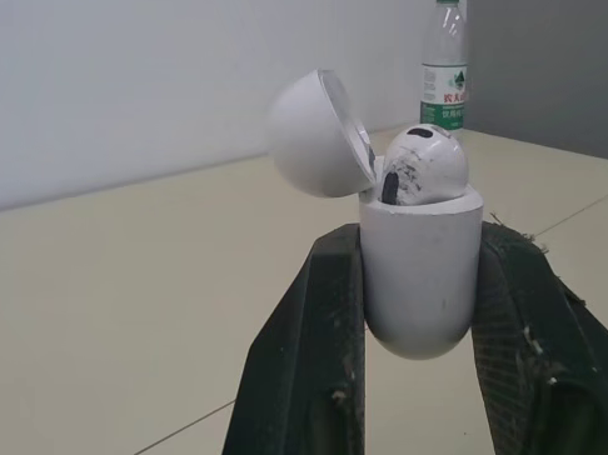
What would you say the width of the earbud at (425, 166) is, in centimetres?
1.3 cm
I'd like to know the width of the lid at (319, 148). Use centimetres.
1.5 cm
need distance the lid at (319, 148) to the earbud at (425, 166)
Use centimetres.
1.7 cm
